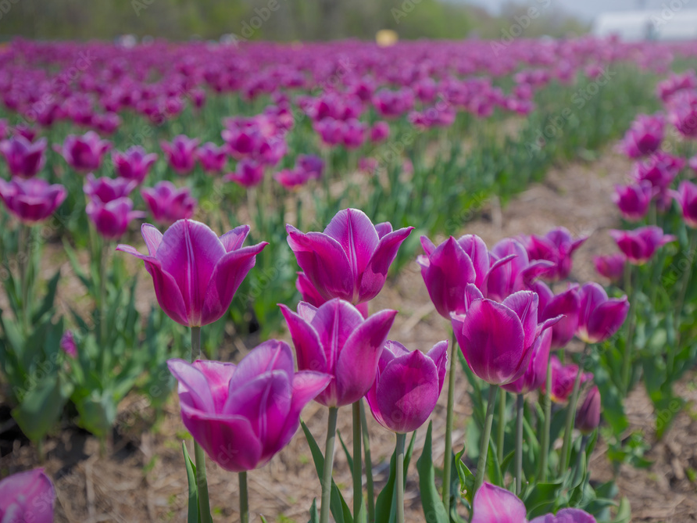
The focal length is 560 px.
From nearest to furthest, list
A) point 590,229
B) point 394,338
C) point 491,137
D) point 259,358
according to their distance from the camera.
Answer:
point 259,358 → point 394,338 → point 590,229 → point 491,137

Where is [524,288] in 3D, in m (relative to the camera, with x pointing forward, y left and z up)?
(1.01, -0.32, -0.05)

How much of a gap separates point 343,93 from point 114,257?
11.8 ft

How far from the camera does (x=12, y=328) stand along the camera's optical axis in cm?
203

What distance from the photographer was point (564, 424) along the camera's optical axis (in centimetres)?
167

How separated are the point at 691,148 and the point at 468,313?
4902 millimetres

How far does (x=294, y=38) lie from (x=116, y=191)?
102 ft

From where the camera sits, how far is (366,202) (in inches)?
147

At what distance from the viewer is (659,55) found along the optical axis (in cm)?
1288

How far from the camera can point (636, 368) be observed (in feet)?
7.28

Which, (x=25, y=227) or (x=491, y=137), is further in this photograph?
(x=491, y=137)

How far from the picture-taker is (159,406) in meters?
2.17

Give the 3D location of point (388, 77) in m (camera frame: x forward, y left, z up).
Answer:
(6.98, -0.51, 2.31)

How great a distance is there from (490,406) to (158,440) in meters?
1.76

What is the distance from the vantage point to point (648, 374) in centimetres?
218

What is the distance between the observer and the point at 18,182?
2.01 metres

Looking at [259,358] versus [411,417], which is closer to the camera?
[259,358]

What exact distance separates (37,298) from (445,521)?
275 centimetres

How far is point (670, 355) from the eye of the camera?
2.25 meters

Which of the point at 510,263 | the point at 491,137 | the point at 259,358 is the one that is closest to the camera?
the point at 259,358

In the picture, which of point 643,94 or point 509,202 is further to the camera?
point 643,94

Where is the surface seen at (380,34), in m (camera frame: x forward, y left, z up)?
(33.60, -1.96, 13.67)

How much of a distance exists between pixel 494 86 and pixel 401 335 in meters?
7.79
